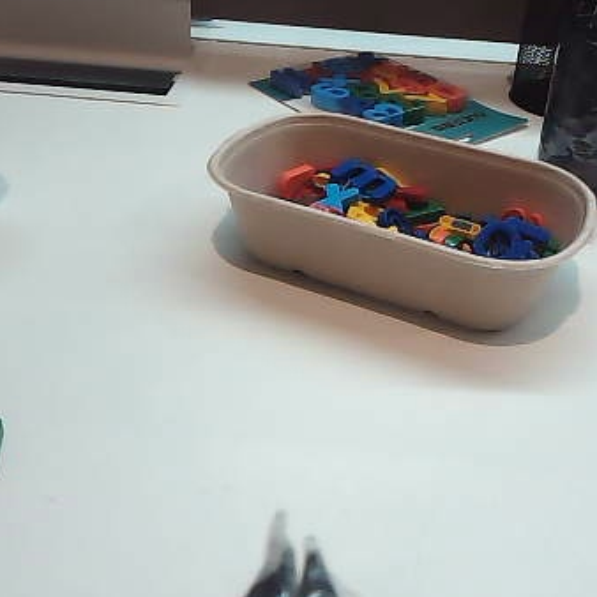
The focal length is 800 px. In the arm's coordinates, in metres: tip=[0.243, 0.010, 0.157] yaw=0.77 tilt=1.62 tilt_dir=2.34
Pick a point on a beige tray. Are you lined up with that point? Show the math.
Beige tray: pixel (394, 265)
Going straight down, the gripper lands: below the image
Error right in the image: about 0.022 m
Error up in the image: about 0.246 m
Image right, in the arm's axes = (cos(yaw), sin(yaw)) = (cos(0.77), sin(0.77)) = (0.718, 0.696)
Image up, in the arm's axes = (-sin(yaw), cos(yaw)) = (-0.696, 0.718)
Move = error right * image right + error up * image up = 0.022 * (0.718, 0.696) + 0.246 * (-0.696, 0.718) = (-0.155, 0.192) m
New position = tip + move = (0.243, 0.010) + (-0.155, 0.192) = (0.088, 0.202) m
Distance to move = sqrt((-0.155)^2 + 0.192^2) = 0.247 m
Lined up (within 0.02 m)? 0.247 >= 0.02, so no
